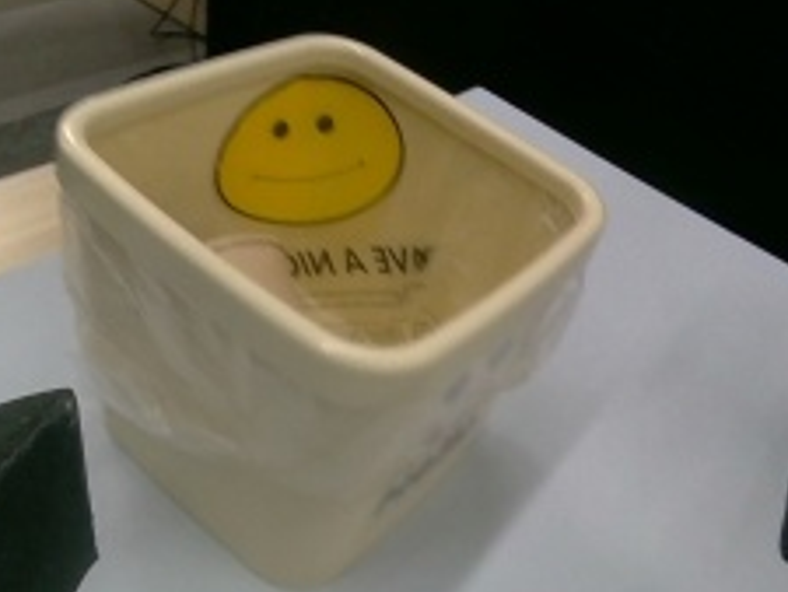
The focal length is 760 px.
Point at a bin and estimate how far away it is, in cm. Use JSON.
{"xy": [323, 296], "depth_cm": 38.3}
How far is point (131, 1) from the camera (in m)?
2.024
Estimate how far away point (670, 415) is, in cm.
43.3
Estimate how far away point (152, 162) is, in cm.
29.9
